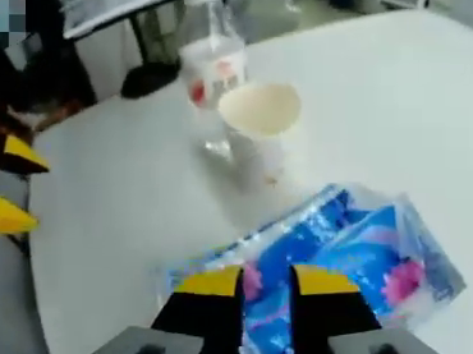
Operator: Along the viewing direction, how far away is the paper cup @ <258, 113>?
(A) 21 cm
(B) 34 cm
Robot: A
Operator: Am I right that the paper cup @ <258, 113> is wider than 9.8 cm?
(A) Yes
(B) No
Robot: B
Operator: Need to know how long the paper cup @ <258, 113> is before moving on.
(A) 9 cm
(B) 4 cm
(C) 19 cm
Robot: A
